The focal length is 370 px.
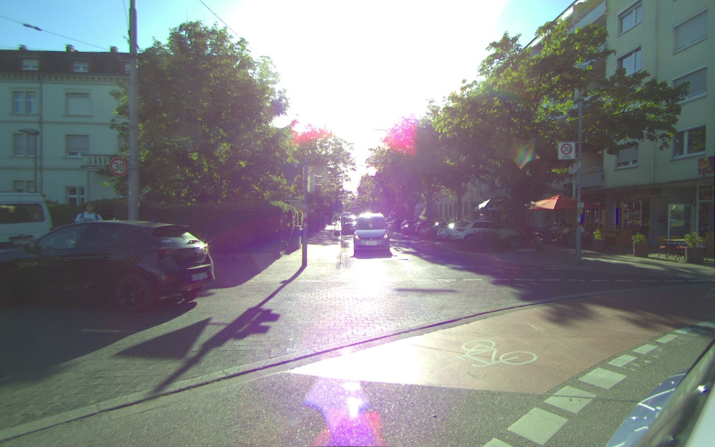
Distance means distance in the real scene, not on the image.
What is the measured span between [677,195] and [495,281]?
1797cm

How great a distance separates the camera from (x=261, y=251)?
13.2m

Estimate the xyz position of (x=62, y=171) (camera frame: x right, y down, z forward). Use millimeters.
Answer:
(-25182, -4012, 32046)

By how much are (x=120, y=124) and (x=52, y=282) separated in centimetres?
1232

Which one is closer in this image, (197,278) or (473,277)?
(197,278)

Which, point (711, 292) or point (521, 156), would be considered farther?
point (521, 156)

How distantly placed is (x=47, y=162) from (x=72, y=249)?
112 ft

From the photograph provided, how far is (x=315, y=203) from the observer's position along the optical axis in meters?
55.4

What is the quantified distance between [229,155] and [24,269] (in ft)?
42.6

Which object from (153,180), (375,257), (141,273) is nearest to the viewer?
(141,273)

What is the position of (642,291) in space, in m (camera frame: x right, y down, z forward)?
(6.22, 1.49, 7.93)

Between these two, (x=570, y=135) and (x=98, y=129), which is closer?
(x=570, y=135)

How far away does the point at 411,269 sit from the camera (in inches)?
448

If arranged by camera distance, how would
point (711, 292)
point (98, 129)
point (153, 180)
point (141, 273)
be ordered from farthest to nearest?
point (98, 129) > point (153, 180) > point (711, 292) > point (141, 273)

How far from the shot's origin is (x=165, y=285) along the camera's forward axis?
582cm

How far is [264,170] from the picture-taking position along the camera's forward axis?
59.0 ft

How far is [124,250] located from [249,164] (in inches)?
506

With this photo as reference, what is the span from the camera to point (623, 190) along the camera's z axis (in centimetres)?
2308

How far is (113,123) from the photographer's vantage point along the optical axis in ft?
52.8

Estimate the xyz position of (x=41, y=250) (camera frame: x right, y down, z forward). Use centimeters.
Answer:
(-527, 51, 626)

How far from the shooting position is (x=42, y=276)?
6175 mm

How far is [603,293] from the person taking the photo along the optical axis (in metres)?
7.63

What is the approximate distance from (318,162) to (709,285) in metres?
44.6
